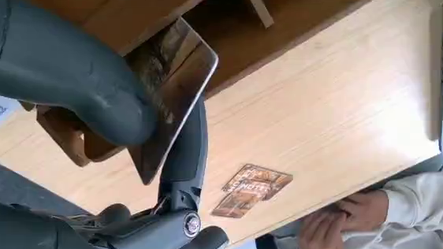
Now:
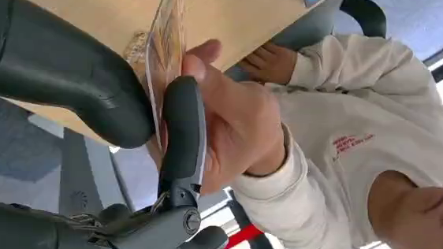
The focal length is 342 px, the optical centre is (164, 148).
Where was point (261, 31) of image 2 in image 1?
[380, 170]
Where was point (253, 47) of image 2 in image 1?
[367, 183]
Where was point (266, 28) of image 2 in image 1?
[386, 167]
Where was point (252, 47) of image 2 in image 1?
[366, 183]
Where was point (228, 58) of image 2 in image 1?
[336, 192]
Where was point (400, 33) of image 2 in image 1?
out of view
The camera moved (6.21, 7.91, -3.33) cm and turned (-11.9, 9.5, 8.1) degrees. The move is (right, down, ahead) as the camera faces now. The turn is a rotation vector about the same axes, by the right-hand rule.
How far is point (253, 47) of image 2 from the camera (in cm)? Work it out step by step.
Match in image 1: (367, 183)
Lens distortion: small
Without the rotation = (367, 183) rotated by (11.9, -9.5, -8.1) degrees = (296, 89)
Disparity in x = 296 - 253 = 43 px
Pixels from centre = 296 - 164 = 132 px
Depth = (focal length · move right - pixels from centre · move ahead) / disparity = (342 · 6.21 - 132 · (-3.33)) / 43 = (2123.82 - (-439.56)) / 43 = 2563.38 / 43 = 59.6 cm
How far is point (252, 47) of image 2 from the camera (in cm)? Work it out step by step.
Match in image 1: (366, 183)
Lens distortion: small
Without the rotation = (366, 183) rotated by (11.9, -9.5, -8.1) degrees = (295, 89)
Disparity in x = 295 - 252 = 43 px
Pixels from centre = 295 - 164 = 131 px
Depth = (focal length · move right - pixels from centre · move ahead) / disparity = (342 · 6.21 - 131 · (-3.33)) / 43 = (2123.82 - (-436.23)) / 43 = 2560.05 / 43 = 59.5 cm
